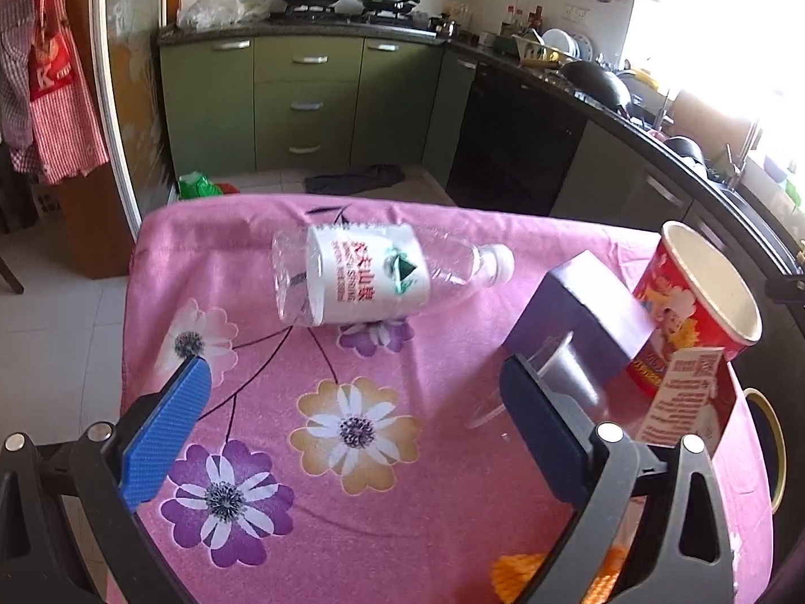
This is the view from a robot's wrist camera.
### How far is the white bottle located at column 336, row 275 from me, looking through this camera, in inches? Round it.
Roughly 8 in.

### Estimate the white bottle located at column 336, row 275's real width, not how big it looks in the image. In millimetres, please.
Roughly 62 mm.

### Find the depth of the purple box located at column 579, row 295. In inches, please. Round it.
Roughly 7 in.

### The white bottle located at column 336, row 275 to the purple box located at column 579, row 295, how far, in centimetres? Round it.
Roughly 15 cm.

